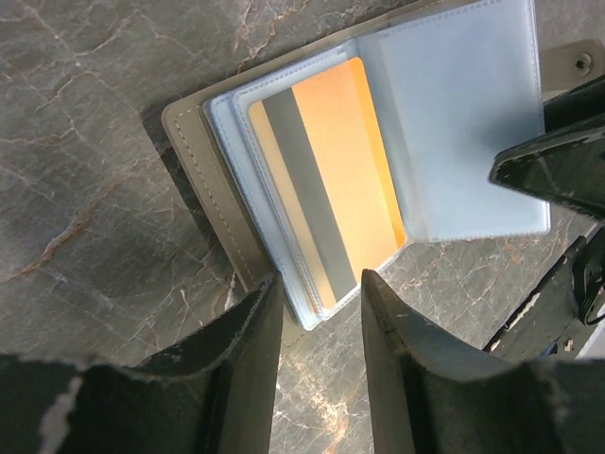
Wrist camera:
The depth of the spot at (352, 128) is 16 centimeters.
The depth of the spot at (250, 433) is 8 centimeters.
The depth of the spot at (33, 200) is 12 centimeters.
